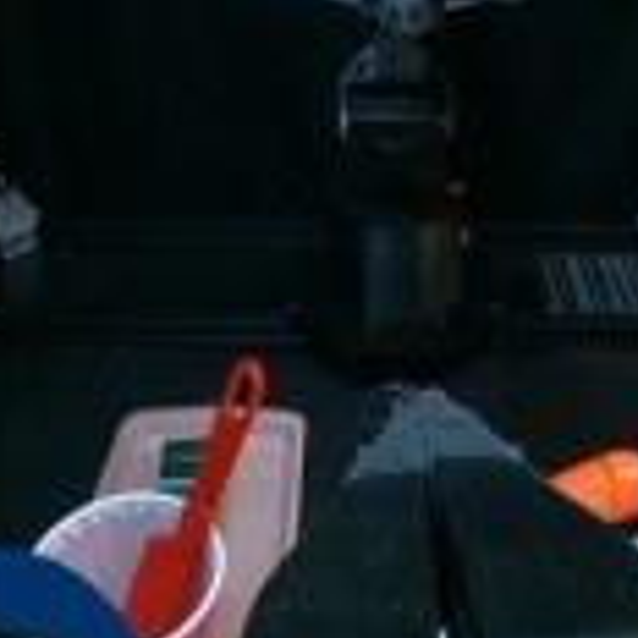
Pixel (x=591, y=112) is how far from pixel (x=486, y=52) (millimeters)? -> 136
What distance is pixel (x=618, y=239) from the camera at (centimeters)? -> 100.6
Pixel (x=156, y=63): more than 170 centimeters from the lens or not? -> Nope
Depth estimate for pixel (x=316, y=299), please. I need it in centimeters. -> 87.3
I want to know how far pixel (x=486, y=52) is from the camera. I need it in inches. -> 37.6
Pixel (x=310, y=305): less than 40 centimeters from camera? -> Nope
